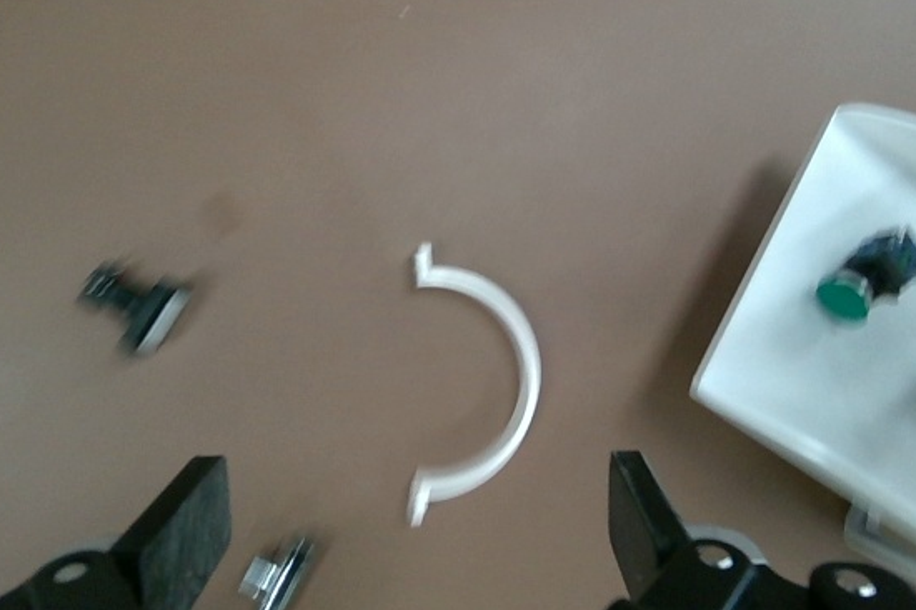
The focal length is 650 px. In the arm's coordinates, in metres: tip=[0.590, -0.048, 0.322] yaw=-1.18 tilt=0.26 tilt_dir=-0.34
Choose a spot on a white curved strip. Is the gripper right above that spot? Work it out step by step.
White curved strip: pixel (433, 484)
Spot straight below the gripper: (374, 354)
Gap right in the picture ≈ 0.043 m
Gap up in the picture ≈ -0.093 m
Picture right, in the arm's axes = (cos(yaw), sin(yaw)) = (cos(-1.18), sin(-1.18)) = (0.381, -0.925)
Picture up, in the arm's axes = (-sin(yaw), cos(yaw)) = (0.925, 0.381)
Move = gap right * picture right + gap up * picture up = 0.043 * (0.381, -0.925) + (-0.093) * (0.925, 0.381) = (-0.070, -0.075) m
Target = tip + move = (0.590, -0.048) + (-0.070, -0.075) = (0.520, -0.123) m
Distance to move = sqrt((-0.070)^2 + (-0.075)^2) = 0.103 m
Lined up (within 0.02 m)? 0.103 >= 0.02, so no
